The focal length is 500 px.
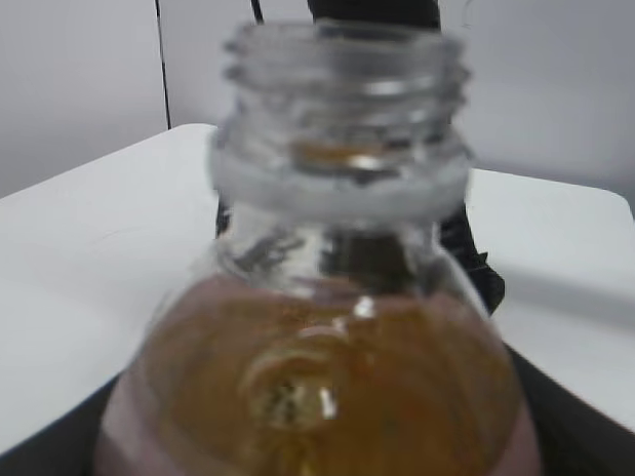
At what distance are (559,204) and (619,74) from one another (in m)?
0.153

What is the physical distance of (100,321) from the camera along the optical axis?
1.124ft

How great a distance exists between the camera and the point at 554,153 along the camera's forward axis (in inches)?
23.55

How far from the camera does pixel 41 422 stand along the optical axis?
10.61 inches

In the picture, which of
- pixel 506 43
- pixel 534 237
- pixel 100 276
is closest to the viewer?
pixel 100 276

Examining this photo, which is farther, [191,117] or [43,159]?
[191,117]

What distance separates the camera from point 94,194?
51.9 centimetres

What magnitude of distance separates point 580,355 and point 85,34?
0.648 meters

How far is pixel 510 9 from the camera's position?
55.1 cm

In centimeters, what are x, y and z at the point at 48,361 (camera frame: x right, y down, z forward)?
(-16.1, 7.4, 30.8)

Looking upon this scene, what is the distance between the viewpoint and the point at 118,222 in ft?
1.542

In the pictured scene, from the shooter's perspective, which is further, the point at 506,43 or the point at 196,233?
the point at 506,43

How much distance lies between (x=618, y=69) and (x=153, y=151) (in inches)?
21.22

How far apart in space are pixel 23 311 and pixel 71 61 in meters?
0.406

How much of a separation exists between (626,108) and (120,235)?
0.535 m

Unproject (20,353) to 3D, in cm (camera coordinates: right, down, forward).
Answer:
(-18.2, 7.0, 31.3)

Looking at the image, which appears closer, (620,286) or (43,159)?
(620,286)

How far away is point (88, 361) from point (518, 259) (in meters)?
0.338

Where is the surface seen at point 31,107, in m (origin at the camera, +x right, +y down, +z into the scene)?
(-0.341, -0.156, 0.601)

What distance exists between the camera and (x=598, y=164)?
0.584 metres

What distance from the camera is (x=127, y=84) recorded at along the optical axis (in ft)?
2.346

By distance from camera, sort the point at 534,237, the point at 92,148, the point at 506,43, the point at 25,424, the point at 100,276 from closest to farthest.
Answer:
the point at 25,424 < the point at 100,276 < the point at 534,237 < the point at 506,43 < the point at 92,148

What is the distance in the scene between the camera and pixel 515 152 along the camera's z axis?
616mm
